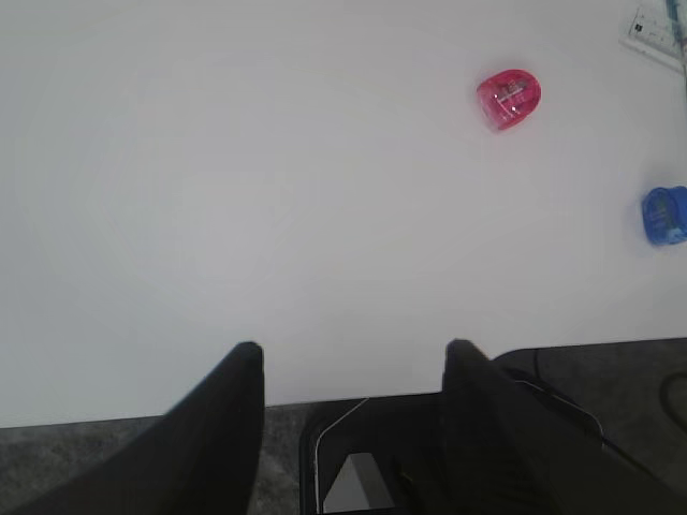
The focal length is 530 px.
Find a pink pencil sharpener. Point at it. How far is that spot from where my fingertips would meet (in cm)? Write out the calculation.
Where the fingertips would meet: at (354, 378), depth: about 12.0 cm
Pink pencil sharpener: at (509, 96), depth: about 37.0 cm
Ahead = object depth - fingertip depth = 37.0 - 12.0 = 25.0 cm
Right of the fingertips: about 11.3 cm
Down from the fingertips: about -13.2 cm
Total distance = sqrt(ahead^2 + right^2 + down^2) = sqrt(25.0^2 + 11.3^2 + (-13.2)^2) = 30.4 cm
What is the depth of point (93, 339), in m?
0.329
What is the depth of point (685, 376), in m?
1.110
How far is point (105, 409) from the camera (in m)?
0.325
